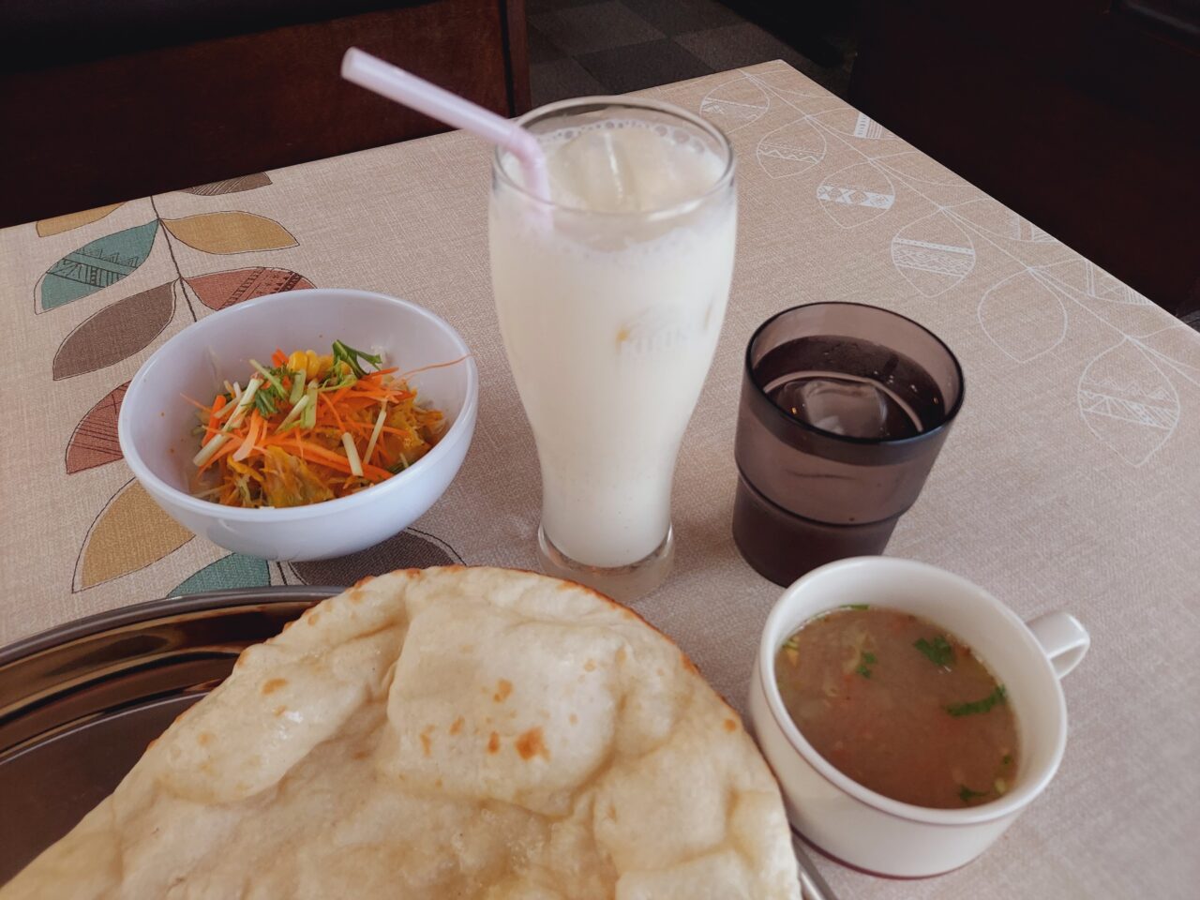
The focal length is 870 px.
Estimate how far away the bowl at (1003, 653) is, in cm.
27.3
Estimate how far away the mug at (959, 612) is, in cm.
27.3
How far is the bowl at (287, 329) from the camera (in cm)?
34.1
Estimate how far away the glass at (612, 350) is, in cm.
28.7
